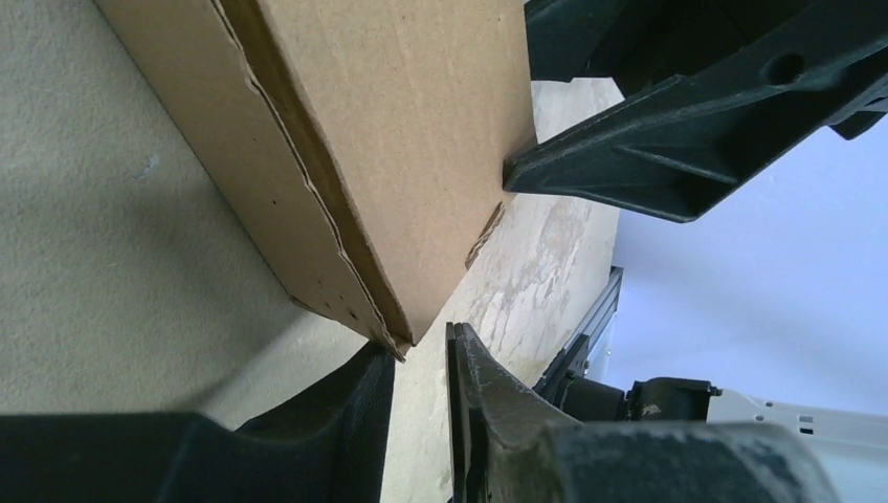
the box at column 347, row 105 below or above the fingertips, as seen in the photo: above
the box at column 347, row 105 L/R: left
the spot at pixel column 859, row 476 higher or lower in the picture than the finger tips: lower
